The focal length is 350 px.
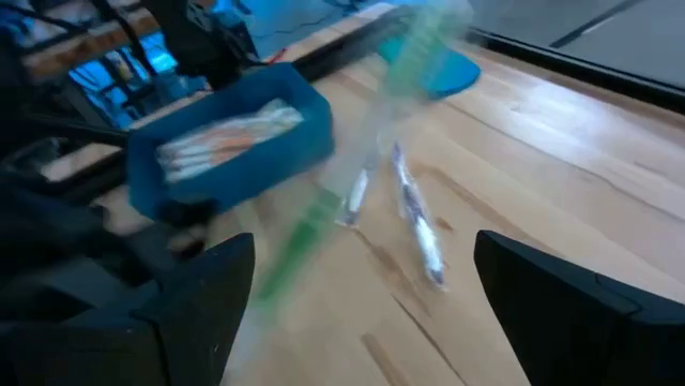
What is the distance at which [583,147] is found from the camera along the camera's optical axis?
1.192 ft

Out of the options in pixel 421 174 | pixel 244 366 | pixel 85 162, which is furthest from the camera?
pixel 85 162

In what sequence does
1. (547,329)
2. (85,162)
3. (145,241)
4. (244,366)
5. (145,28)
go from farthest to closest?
1. (145,28)
2. (85,162)
3. (244,366)
4. (145,241)
5. (547,329)

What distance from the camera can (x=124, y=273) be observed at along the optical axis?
16.4 cm

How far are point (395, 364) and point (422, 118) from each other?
0.307 meters

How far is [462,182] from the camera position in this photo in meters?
0.372

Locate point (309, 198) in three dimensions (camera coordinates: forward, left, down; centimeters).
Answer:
(41.1, 3.6, 1.0)

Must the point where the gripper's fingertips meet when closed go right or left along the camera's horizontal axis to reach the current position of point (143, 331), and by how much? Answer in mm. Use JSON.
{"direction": "left", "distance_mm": 42}

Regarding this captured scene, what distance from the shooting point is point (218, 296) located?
82mm

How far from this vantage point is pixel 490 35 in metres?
0.532

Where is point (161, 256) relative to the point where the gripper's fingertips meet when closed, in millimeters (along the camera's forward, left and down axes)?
(56, 96, 13)

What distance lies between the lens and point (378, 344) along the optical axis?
0.279 meters

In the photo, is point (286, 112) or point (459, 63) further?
point (459, 63)

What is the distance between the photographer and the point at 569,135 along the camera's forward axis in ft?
1.246

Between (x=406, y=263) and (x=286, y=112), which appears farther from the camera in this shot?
(x=286, y=112)

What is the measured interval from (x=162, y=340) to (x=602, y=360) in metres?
0.080

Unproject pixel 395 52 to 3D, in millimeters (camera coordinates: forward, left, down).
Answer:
(587, -92, -232)

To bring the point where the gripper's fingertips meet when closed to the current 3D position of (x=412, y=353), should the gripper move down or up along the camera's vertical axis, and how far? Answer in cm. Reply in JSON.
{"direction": "down", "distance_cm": 10.7}

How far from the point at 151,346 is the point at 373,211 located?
32.3 centimetres

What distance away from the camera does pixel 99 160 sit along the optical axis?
0.557 metres

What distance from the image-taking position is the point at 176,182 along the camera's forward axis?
1.485 ft

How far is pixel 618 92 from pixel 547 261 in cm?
44.3

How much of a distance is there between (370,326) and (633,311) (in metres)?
0.250

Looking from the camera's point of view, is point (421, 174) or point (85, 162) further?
point (85, 162)

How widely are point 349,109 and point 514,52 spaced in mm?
252

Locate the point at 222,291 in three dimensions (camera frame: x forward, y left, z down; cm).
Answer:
(8.4, 2.9, 2.4)

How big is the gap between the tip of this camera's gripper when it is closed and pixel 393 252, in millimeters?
232
